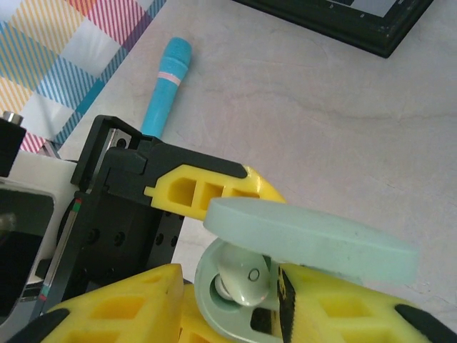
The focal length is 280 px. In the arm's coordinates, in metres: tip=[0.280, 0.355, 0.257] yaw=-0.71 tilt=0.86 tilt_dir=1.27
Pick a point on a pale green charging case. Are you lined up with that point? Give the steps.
Pale green charging case: pixel (214, 311)
Where the gripper would land if it went straight down: (229, 278)
Error right in the image ~ -0.006 m
Error up in the image ~ -0.011 m
Image right, in the arm's axes = (cos(yaw), sin(yaw)) = (cos(-0.71), sin(-0.71)) = (0.758, -0.652)
Image up, in the arm's axes = (-sin(yaw), cos(yaw)) = (0.652, 0.758)
Move = error right * image right + error up * image up = -0.006 * (0.758, -0.652) + (-0.011) * (0.652, 0.758) = (-0.012, -0.004) m
Goal = tip + move = (0.280, 0.355) + (-0.012, -0.004) = (0.268, 0.351) m
Length of the move = sqrt((-0.012)**2 + (-0.004)**2) = 0.013 m
Lined up (within 0.02 m)? 0.013 < 0.02, so yes
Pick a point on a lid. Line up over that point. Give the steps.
Lid: pixel (314, 239)
Where the gripper would land if it went straight down: (229, 278)
Error right in the image ~ 0.033 m
Error up in the image ~ 0.010 m
Image right, in the arm's axes = (cos(yaw), sin(yaw)) = (cos(-0.71), sin(-0.71)) = (0.758, -0.652)
Image up, in the arm's axes = (-sin(yaw), cos(yaw)) = (0.652, 0.758)
Move = error right * image right + error up * image up = 0.033 * (0.758, -0.652) + 0.010 * (0.652, 0.758) = (0.032, -0.014) m
Goal = tip + move = (0.280, 0.355) + (0.032, -0.014) = (0.312, 0.341) m
Length of the move = sqrt(0.032**2 + (-0.014)**2) = 0.035 m
Lined up to begin with (within 0.02 m)? 0.035 >= 0.02, so no
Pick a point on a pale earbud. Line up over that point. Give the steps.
Pale earbud: pixel (246, 275)
Where the gripper would land if it went straight down: (229, 278)
Error right in the image ~ 0.006 m
Error up in the image ~ 0.001 m
Image right, in the arm's axes = (cos(yaw), sin(yaw)) = (cos(-0.71), sin(-0.71)) = (0.758, -0.652)
Image up, in the arm's axes = (-sin(yaw), cos(yaw)) = (0.652, 0.758)
Move = error right * image right + error up * image up = 0.006 * (0.758, -0.652) + 0.001 * (0.652, 0.758) = (0.005, -0.003) m
Goal = tip + move = (0.280, 0.355) + (0.005, -0.003) = (0.285, 0.352) m
Length of the move = sqrt(0.005**2 + (-0.003)**2) = 0.006 m
Lined up to begin with (within 0.02 m)? 0.006 < 0.02, so yes
